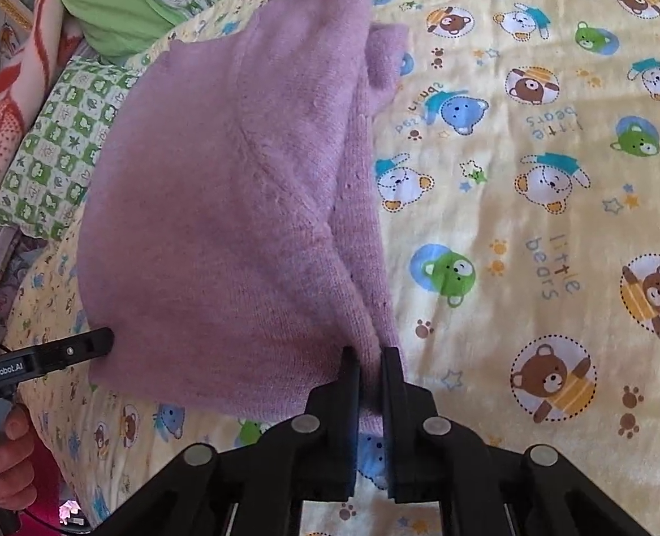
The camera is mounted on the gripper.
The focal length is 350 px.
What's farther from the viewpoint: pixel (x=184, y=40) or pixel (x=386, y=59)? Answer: Pixel (x=184, y=40).
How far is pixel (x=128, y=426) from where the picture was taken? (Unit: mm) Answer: 197 millimeters.
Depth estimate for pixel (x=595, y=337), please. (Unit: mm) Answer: 90 millimeters.
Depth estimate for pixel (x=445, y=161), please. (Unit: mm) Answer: 160 millimeters.
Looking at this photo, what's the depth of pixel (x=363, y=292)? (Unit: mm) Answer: 125 millimeters.
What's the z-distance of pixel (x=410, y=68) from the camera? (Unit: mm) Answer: 188 millimeters.
